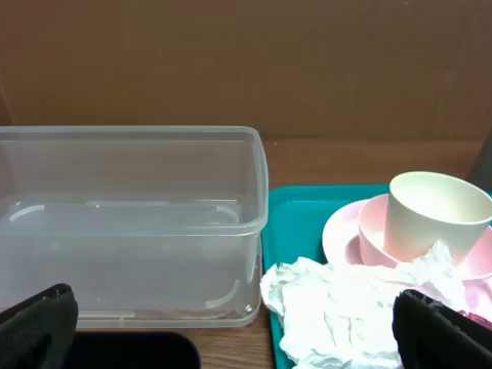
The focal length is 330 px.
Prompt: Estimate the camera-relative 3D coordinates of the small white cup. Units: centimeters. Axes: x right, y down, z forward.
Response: (18.3, 2.1, 29.4)

